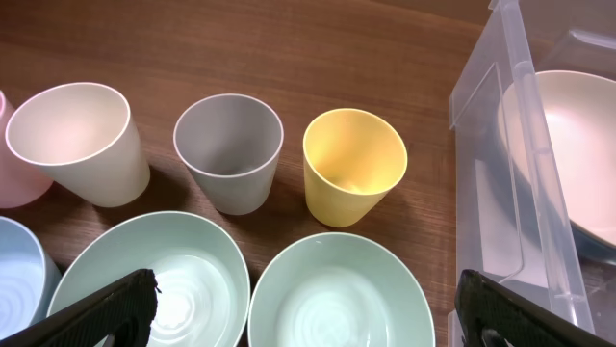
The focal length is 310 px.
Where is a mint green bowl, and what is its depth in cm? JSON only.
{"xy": [339, 298], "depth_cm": 24.9}
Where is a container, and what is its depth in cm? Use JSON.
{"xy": [544, 35], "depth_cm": 32.3}
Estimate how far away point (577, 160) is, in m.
0.32
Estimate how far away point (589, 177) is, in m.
0.31
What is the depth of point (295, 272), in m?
0.24
